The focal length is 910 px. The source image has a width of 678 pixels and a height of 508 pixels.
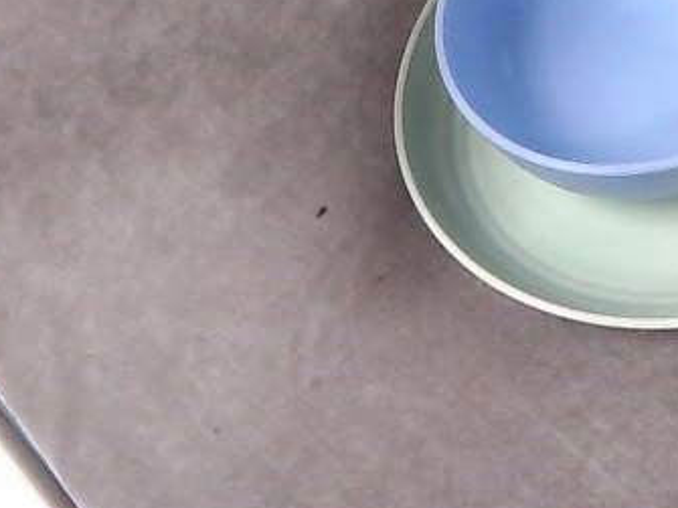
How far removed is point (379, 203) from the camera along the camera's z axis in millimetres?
371

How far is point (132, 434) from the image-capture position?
1.206 ft

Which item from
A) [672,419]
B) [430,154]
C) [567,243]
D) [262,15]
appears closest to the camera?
[672,419]

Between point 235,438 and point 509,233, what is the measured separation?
130 millimetres

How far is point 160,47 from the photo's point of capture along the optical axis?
45.8 centimetres

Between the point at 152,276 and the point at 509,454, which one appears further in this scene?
the point at 152,276

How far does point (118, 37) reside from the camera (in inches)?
18.63

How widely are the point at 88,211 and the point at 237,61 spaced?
0.10 m

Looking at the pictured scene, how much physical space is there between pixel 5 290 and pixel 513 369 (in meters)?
0.24

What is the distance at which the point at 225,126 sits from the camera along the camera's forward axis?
42.0 cm

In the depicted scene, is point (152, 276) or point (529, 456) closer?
point (529, 456)

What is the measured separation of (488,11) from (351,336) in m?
0.13

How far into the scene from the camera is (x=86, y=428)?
1.241 ft

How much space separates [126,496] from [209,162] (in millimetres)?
149

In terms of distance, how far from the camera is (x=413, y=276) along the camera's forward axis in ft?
1.15

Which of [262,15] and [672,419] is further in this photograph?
[262,15]

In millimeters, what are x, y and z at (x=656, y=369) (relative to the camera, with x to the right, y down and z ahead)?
(106, 38, 296)

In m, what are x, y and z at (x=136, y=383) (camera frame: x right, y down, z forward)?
(-0.083, 0.053, 0.378)

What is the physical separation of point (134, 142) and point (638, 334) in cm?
24.9

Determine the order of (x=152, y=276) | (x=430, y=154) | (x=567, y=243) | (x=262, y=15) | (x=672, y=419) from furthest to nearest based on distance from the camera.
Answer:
(x=262, y=15)
(x=152, y=276)
(x=430, y=154)
(x=567, y=243)
(x=672, y=419)

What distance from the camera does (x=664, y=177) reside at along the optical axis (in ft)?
0.88

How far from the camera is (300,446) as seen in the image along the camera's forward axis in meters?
0.34

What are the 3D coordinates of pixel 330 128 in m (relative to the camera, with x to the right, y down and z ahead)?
(-0.003, -0.053, 0.397)
